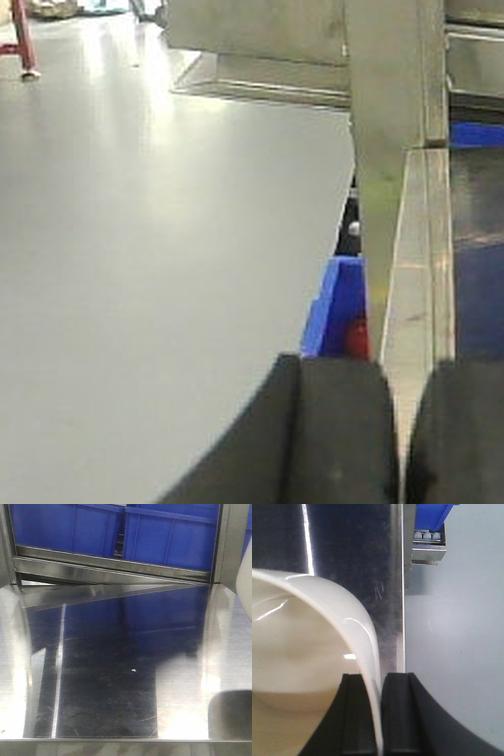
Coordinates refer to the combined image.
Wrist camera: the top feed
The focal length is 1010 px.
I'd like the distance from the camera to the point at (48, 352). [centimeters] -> 197.5 cm
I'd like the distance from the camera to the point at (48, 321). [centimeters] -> 208.4 cm
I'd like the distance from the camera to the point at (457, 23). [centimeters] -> 66.3 cm
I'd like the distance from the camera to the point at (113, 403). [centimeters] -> 180.8 cm
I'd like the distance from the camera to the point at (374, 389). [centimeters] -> 10.7 cm
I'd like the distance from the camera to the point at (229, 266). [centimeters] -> 226.6 cm
